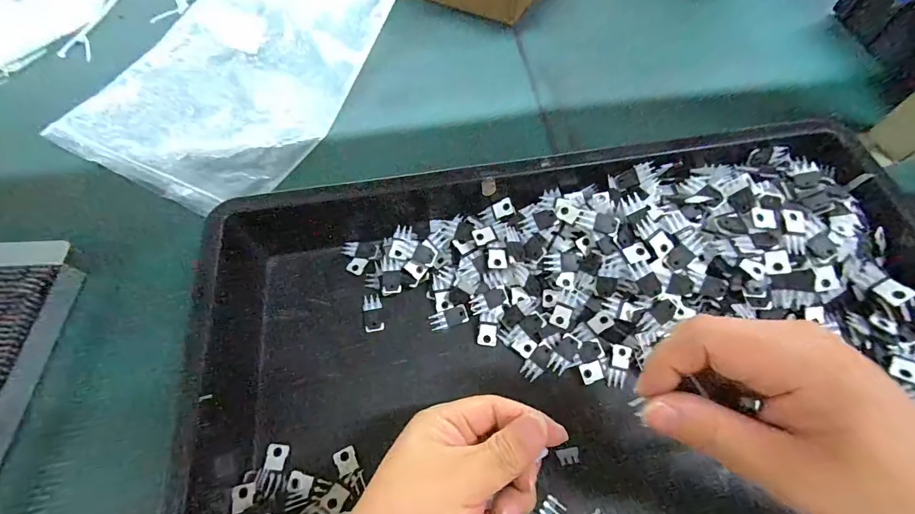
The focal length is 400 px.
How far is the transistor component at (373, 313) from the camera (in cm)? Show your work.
Edges: (370, 293), (374, 332)
Actual size ≈ 3.5 cm
Size in pixels = √((374 − 370)² + (332 − 293)²) = 39 px
Distance from the camera = focal length × actual size / size in pixels = 400 × 3.5 / 39 = 35.9 cm
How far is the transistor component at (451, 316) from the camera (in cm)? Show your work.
Edges: (429, 325), (467, 311)
Actual size ≈ 3.5 cm
Size in pixels = √((467 − 429)² + (325 − 311)²) = 40 px
Distance from the camera = focal length × actual size / size in pixels = 400 × 3.5 / 40 = 35.0 cm
